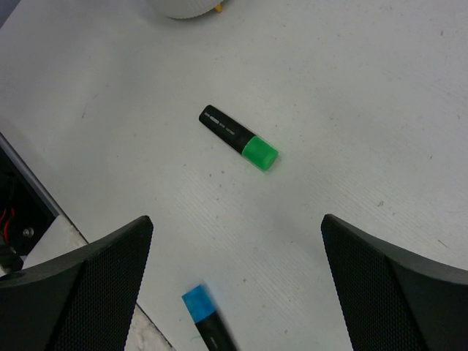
**Zoomed in at the top of this image and scrolling down, which of the blue-ended highlighter @ <208, 323> or the green-ended highlighter @ <236, 135> comes into view first?
A: the blue-ended highlighter B: the green-ended highlighter**
B

**If the picture loses rows of pixels from its top, does the green-ended highlighter @ <236, 135> outlast the blue-ended highlighter @ <208, 323>?
A: yes B: no**
B

